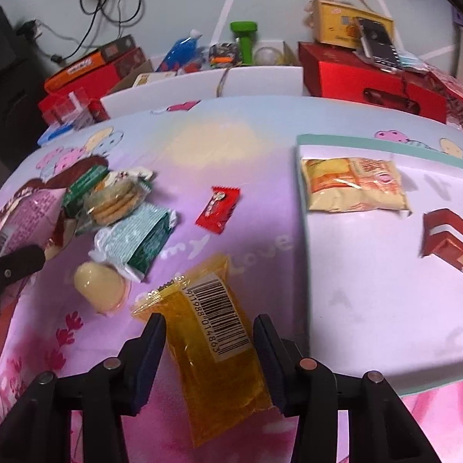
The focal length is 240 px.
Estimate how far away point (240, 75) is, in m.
0.311
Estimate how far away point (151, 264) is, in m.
0.193
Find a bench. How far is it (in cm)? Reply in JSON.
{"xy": [241, 149], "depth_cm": 24.1}
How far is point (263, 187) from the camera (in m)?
0.208
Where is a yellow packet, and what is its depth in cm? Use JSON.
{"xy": [215, 332], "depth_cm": 11.1}
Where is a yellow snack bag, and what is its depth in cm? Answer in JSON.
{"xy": [354, 185], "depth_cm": 15.0}
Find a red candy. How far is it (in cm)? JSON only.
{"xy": [218, 210], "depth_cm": 19.0}
